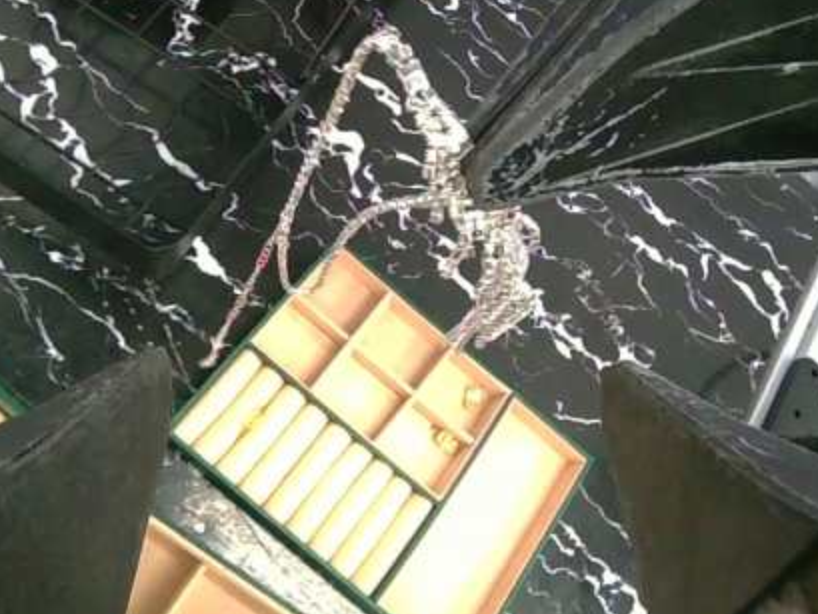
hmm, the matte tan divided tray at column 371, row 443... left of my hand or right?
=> left
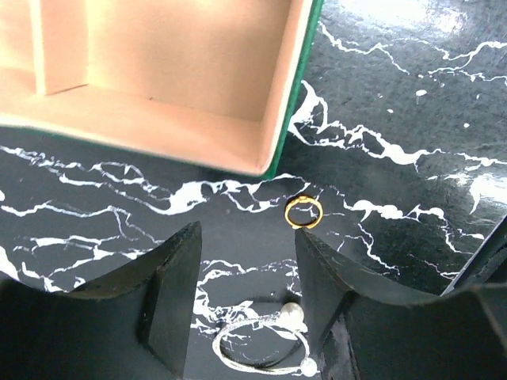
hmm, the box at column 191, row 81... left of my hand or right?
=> left
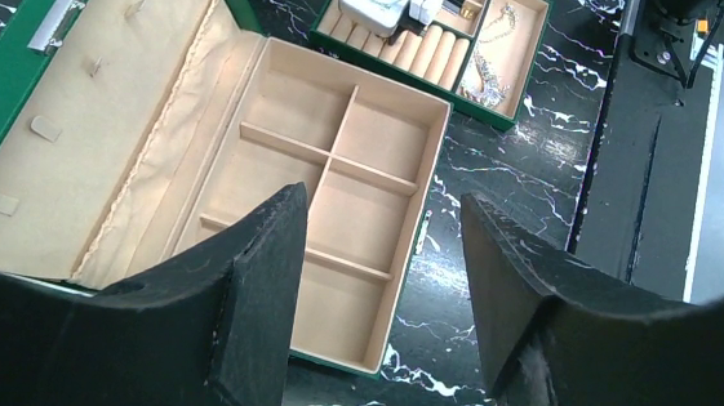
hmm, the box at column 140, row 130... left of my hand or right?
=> left
